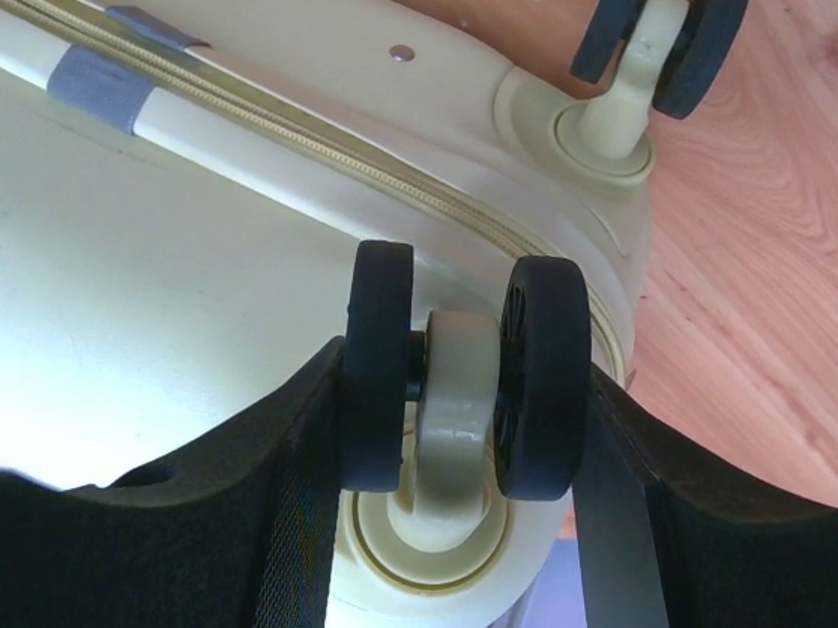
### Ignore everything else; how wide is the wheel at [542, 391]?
1.8cm

